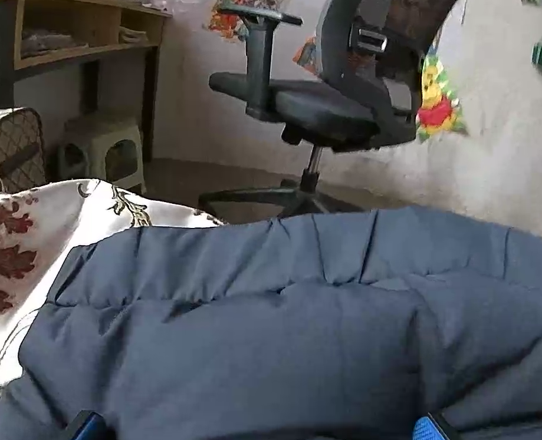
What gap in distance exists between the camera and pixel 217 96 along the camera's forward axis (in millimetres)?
1607

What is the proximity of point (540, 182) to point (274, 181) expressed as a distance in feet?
5.257

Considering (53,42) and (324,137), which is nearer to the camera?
(53,42)

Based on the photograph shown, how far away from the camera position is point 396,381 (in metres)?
0.109

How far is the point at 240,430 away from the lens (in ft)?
0.308

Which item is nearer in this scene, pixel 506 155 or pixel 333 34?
pixel 333 34

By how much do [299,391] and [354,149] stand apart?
0.893m

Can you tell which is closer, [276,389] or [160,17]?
[276,389]

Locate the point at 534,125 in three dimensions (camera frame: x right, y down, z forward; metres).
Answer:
(1.445, -0.641, 1.601)

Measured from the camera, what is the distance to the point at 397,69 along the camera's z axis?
0.821 m

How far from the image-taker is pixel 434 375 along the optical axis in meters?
0.112

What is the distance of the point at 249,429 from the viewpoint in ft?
0.309

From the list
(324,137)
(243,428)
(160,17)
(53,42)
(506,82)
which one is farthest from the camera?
(506,82)

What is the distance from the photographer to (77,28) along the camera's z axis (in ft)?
2.442

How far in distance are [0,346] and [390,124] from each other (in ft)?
2.813

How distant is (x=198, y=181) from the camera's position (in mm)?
1531

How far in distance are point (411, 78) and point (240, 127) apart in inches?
37.35

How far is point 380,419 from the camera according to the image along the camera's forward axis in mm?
102

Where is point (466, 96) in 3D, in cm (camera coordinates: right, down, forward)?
(97.0, -68.9, 158.2)

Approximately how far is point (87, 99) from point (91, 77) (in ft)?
0.357

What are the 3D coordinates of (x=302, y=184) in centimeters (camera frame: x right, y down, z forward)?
(9.8, -11.2, 112.8)

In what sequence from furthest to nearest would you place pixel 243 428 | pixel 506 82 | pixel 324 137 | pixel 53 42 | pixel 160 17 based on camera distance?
pixel 506 82 → pixel 160 17 → pixel 324 137 → pixel 53 42 → pixel 243 428

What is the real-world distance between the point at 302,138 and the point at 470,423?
0.990m
